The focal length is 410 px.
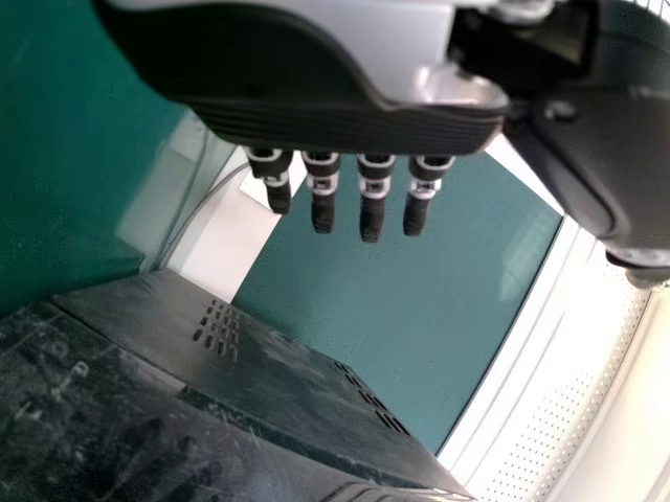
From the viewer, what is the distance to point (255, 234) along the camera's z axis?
47.1 cm

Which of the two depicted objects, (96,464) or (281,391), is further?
(281,391)

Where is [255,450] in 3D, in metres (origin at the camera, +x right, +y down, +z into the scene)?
(-0.031, 0.074, 0.130)

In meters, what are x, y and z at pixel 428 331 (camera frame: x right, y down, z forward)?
(0.116, 0.126, 0.550)

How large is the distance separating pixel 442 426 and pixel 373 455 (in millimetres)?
426

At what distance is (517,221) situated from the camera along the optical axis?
61.3 cm

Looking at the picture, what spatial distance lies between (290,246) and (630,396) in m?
0.69

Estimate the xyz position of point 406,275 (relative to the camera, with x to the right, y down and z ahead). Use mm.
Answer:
(83, 48, 543)

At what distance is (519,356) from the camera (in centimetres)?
58.7

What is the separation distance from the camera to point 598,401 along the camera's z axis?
25.62 inches

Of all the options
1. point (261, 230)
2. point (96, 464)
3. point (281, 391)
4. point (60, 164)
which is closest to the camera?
point (96, 464)

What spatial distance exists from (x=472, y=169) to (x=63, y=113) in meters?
0.56

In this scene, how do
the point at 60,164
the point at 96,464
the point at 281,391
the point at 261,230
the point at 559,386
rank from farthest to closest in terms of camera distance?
the point at 559,386 → the point at 261,230 → the point at 281,391 → the point at 60,164 → the point at 96,464

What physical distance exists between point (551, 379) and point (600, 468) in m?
0.21

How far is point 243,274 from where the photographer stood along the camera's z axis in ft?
1.53

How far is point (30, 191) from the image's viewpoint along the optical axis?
10.5 cm

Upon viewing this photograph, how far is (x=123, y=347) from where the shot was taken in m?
0.14

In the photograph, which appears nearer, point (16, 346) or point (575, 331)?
point (16, 346)

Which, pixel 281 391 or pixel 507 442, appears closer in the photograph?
pixel 281 391

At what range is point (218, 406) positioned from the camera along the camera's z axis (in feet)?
0.48

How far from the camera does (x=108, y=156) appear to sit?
0.15 m

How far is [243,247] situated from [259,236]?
0.02m

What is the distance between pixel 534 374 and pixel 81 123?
671 mm
